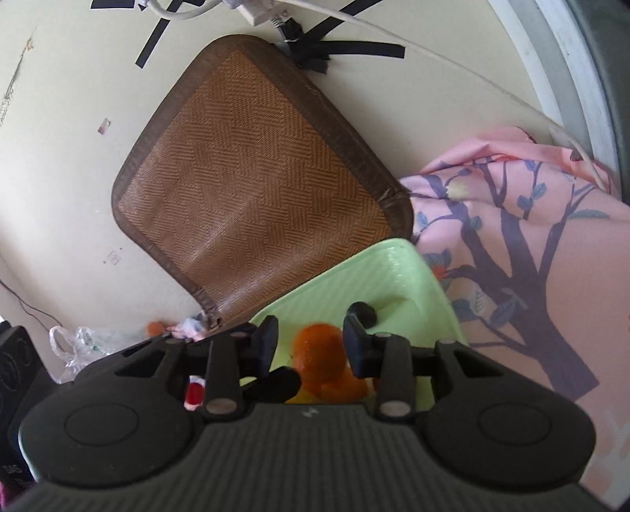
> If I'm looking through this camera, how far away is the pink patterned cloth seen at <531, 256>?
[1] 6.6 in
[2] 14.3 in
1
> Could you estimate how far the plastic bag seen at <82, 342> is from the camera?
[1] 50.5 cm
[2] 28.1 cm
1
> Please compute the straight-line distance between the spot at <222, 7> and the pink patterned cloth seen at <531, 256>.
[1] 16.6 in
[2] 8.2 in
1
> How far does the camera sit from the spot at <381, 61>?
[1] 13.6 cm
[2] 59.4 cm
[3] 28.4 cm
3
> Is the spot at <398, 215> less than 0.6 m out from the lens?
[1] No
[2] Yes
2
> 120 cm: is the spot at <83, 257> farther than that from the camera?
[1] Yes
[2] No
2
